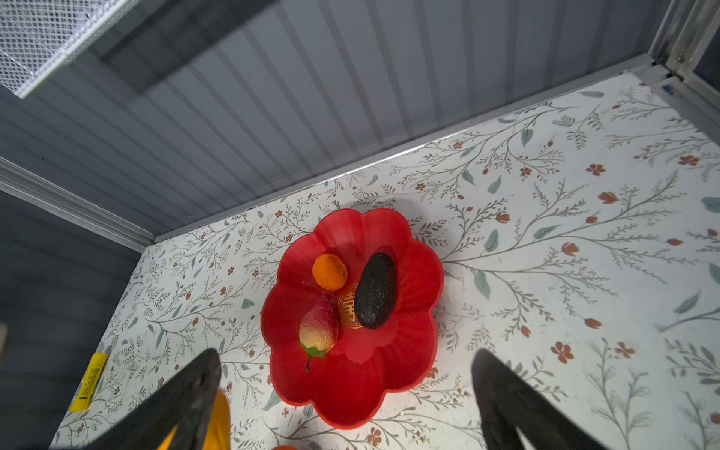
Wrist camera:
To get to the spot where the bowl at (x=351, y=402) is, the strawberry at (x=318, y=330) should go, by the camera's axes, 4.1 centimetres to the right, 5.7 centimetres down and 4.0 centimetres back.
Along the image's vertical axis, the dark avocado at (x=374, y=291) is displaced from the bowl at (x=351, y=402) in this direction: up.
